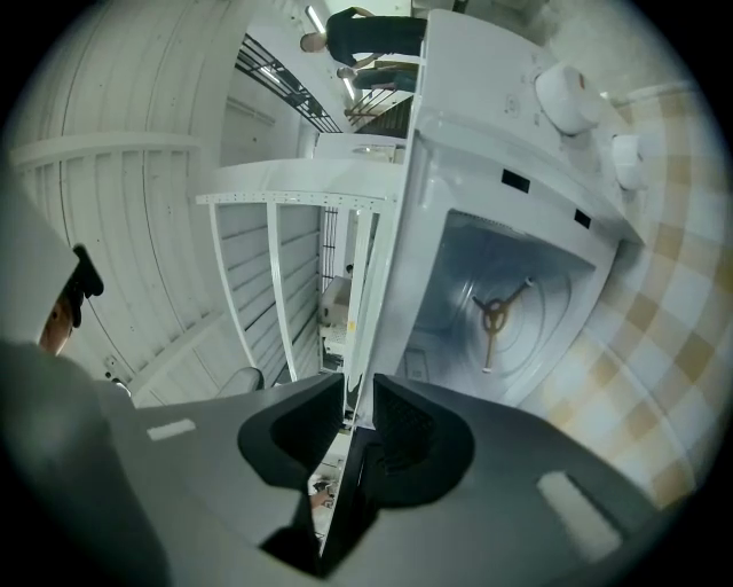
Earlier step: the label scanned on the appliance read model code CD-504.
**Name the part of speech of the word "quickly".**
Adverb

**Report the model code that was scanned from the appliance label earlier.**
CD-504

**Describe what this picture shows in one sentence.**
A fisheye view from a gripper shows an open white microwave with a three-armed roller ring inside, on a yellow-and-white checked cloth in a white-walled room.

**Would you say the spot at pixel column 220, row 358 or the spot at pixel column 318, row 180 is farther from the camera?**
the spot at pixel column 220, row 358

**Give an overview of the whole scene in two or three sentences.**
A wide-angle camera looks past dark gripper jaws at a white appliance with two knobs and an empty cavity holding a brownish three-armed piece. A yellow-and-white checked cloth lies beside it. White panelled walls, metal shelving or framing and people in dark clothes are visible around it.

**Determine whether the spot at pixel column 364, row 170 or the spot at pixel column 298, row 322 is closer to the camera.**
the spot at pixel column 364, row 170

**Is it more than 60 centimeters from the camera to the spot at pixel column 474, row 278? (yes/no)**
no

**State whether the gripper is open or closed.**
Slightly open

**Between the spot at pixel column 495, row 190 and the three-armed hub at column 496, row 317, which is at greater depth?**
the three-armed hub at column 496, row 317

